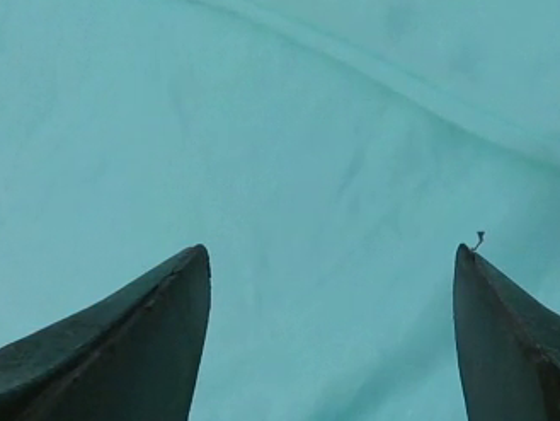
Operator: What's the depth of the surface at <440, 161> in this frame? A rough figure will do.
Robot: 24cm.
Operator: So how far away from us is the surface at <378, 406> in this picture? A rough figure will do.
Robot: 25cm.
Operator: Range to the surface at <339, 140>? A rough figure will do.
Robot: 25cm.
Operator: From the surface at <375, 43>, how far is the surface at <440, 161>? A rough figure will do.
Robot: 5cm.
